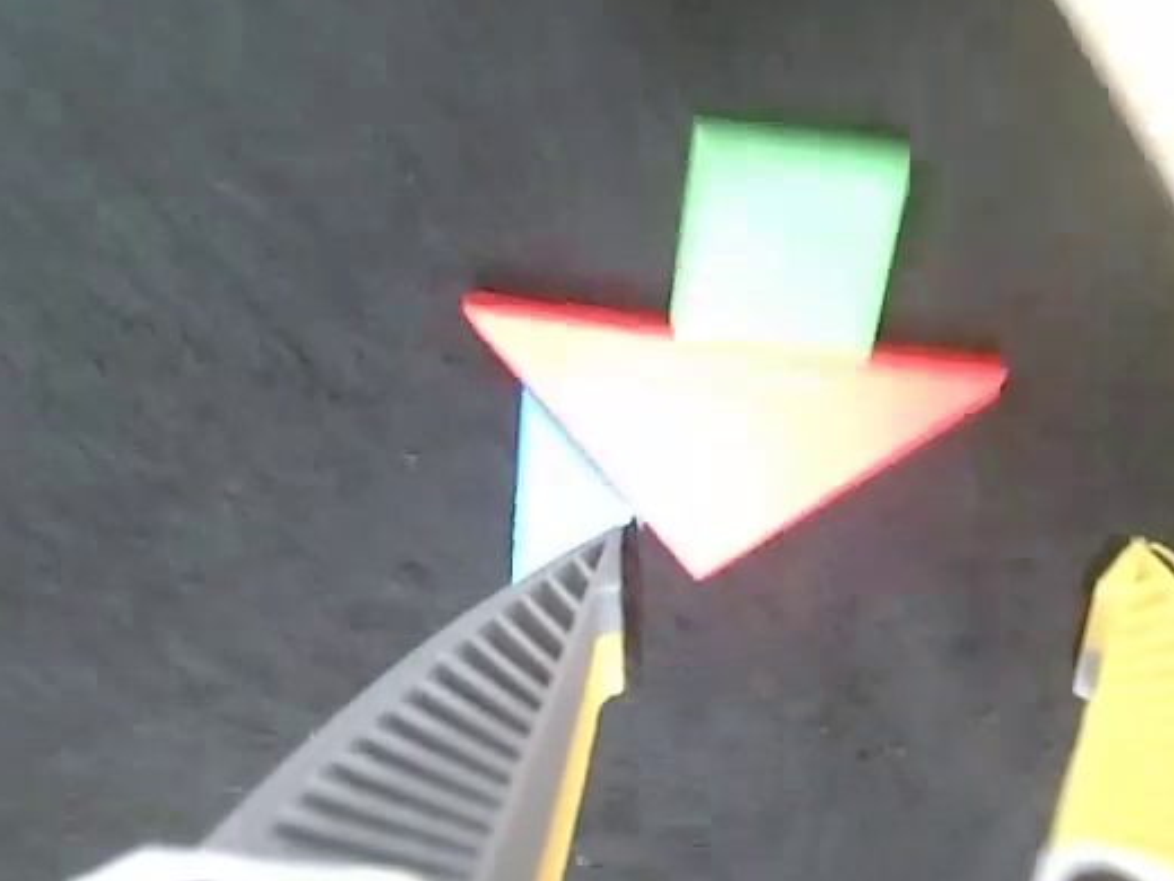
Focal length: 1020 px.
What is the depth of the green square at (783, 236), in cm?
16.3
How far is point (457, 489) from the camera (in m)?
0.195
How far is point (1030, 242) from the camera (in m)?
0.175
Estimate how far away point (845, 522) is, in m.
0.195
